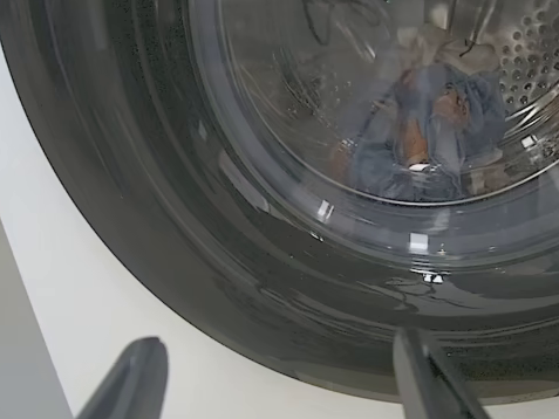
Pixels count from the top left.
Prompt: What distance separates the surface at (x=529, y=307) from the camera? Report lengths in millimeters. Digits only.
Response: 326

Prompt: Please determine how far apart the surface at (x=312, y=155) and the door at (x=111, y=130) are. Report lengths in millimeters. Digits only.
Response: 117

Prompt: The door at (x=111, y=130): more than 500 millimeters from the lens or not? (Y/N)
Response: N.

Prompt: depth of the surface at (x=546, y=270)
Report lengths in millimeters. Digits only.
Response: 327

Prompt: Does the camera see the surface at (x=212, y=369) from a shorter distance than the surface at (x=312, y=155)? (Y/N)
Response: N.

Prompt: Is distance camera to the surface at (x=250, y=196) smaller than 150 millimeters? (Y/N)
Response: N.

